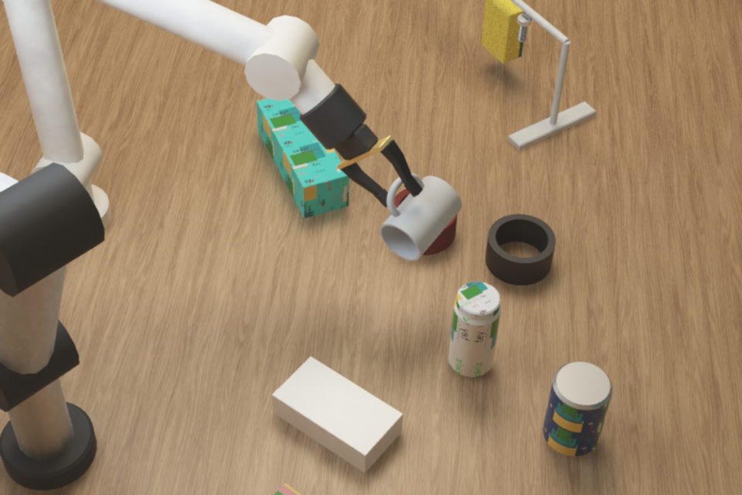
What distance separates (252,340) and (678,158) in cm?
75.5

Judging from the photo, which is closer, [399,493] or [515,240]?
[399,493]

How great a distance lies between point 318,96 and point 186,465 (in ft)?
1.621

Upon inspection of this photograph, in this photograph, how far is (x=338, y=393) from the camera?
1587 mm

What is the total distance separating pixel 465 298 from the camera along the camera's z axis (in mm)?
1577

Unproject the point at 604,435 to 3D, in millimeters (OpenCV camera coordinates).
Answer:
(303, 243, 1599)

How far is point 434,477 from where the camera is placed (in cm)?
155.0

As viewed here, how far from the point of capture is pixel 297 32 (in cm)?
155.1

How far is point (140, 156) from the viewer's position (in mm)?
1941

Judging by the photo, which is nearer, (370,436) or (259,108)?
(370,436)

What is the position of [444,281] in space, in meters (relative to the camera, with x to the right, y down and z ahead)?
(0.105, 0.050, 1.774)

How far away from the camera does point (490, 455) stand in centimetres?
157.5

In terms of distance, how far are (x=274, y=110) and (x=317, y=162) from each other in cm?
13.4

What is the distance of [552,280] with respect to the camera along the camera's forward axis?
178.0 centimetres

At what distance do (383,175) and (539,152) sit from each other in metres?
0.255

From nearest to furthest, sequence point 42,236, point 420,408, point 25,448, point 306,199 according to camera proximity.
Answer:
1. point 42,236
2. point 25,448
3. point 420,408
4. point 306,199

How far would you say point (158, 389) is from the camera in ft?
5.363
